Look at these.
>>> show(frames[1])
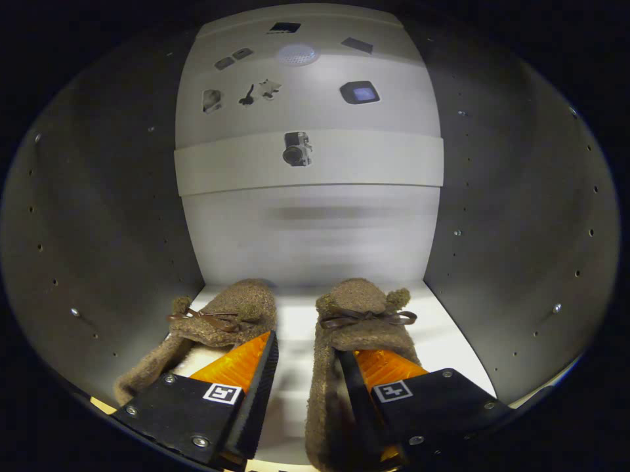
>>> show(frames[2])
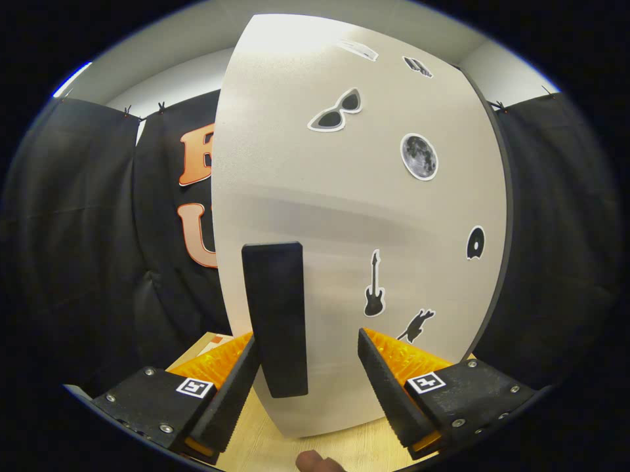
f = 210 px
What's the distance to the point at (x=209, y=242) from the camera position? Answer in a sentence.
The point at (x=209, y=242) sits 75 centimetres from the camera.
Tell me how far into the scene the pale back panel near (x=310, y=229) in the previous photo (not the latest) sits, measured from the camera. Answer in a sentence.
The pale back panel near (x=310, y=229) in the previous photo (not the latest) lies at roughly 26 centimetres from the camera.
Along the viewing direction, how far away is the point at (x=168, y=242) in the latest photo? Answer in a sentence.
In camera coordinates, the point at (x=168, y=242) in the latest photo has a depth of 78 centimetres.
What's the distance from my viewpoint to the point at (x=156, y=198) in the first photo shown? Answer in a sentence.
The estimated depth of the point at (x=156, y=198) in the first photo shown from the camera is 19 centimetres.
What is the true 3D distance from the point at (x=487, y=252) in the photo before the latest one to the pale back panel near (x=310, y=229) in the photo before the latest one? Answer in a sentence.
The point at (x=487, y=252) in the photo before the latest one and the pale back panel near (x=310, y=229) in the photo before the latest one are 20 centimetres apart.
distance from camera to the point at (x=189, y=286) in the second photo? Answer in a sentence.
The depth of the point at (x=189, y=286) in the second photo is 81 centimetres.
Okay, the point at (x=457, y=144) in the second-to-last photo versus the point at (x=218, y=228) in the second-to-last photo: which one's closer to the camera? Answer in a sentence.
Between the point at (x=218, y=228) in the second-to-last photo and the point at (x=457, y=144) in the second-to-last photo, the nearer to the camera turns out to be the point at (x=457, y=144) in the second-to-last photo.
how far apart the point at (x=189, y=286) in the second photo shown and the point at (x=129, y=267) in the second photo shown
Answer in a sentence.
In the real scene, the point at (x=189, y=286) in the second photo shown and the point at (x=129, y=267) in the second photo shown are separated by 31 centimetres, point to point.
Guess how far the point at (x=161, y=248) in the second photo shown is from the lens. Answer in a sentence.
The camera sees the point at (x=161, y=248) in the second photo shown at a depth of 77 centimetres.
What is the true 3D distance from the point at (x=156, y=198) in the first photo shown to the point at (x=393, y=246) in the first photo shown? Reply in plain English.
Straight-line distance, the point at (x=156, y=198) in the first photo shown to the point at (x=393, y=246) in the first photo shown: 29 centimetres.
